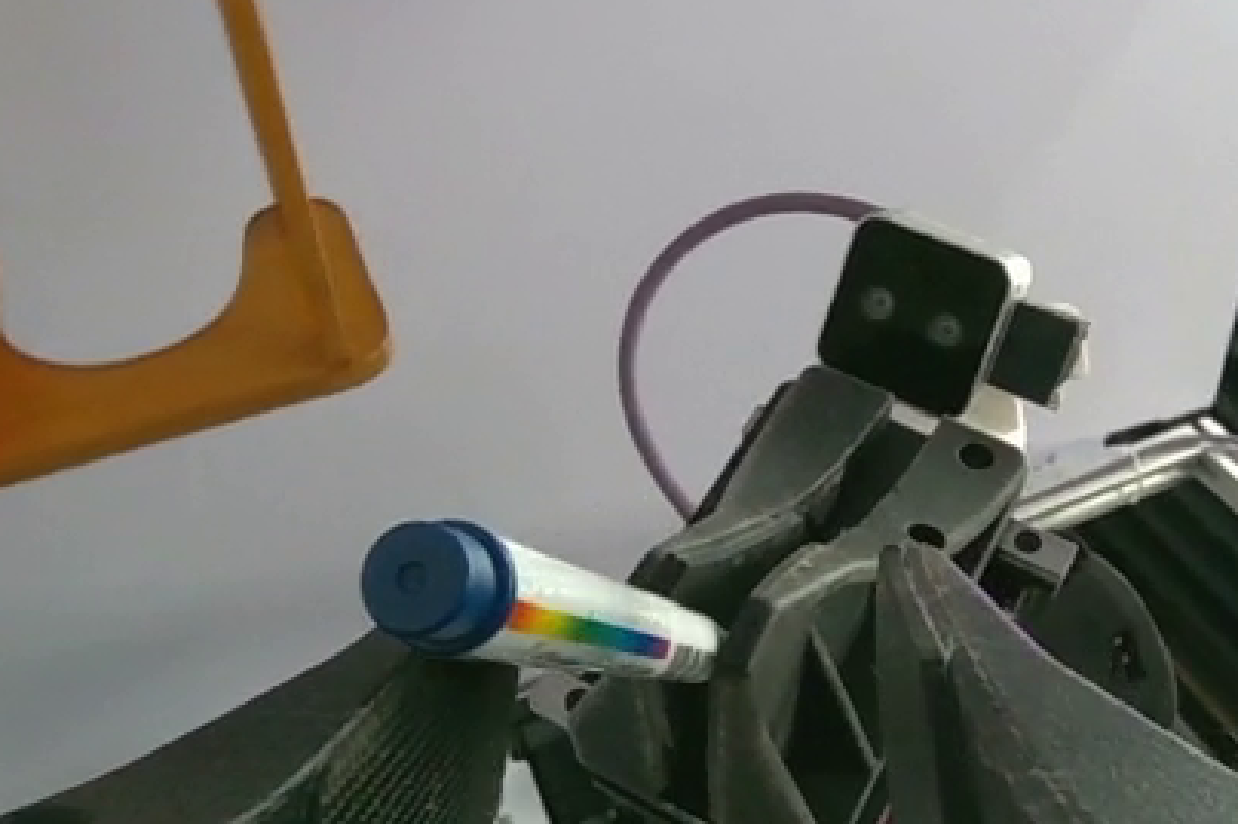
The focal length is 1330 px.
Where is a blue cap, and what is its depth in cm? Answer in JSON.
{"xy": [439, 580], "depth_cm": 10.2}
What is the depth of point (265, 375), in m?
0.49
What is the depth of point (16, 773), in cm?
79.7
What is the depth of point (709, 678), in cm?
19.2
